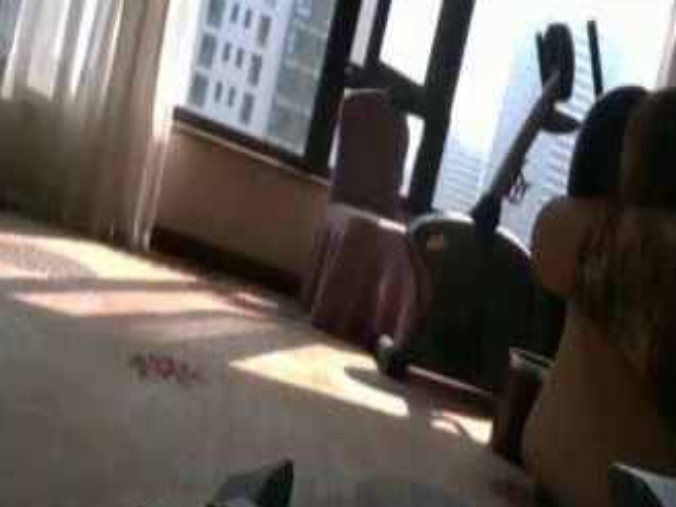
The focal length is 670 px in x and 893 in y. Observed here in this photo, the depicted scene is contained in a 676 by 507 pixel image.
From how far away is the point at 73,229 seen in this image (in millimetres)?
3106

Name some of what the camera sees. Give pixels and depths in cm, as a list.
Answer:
- exercise machine (483, 275): 274.0 cm

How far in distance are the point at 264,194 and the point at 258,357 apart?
4.296ft

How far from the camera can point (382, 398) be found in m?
2.247

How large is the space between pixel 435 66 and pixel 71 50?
178.5cm

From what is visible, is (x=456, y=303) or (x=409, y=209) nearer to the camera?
(x=456, y=303)

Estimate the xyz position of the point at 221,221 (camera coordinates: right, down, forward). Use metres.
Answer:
(-0.563, -0.120, 3.418)

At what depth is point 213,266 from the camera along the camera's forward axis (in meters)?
3.421

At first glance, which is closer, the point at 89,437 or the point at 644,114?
the point at 89,437

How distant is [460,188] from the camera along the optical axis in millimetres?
3702

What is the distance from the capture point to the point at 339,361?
2.537 metres

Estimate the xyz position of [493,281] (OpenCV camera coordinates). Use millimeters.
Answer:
(659, 87, 2750)

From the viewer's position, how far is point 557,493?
1647 millimetres

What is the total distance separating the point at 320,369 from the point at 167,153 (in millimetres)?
1433

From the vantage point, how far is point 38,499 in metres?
1.105

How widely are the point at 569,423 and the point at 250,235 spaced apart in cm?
209.2

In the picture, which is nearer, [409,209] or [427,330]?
[427,330]

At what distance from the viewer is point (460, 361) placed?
2.737 meters
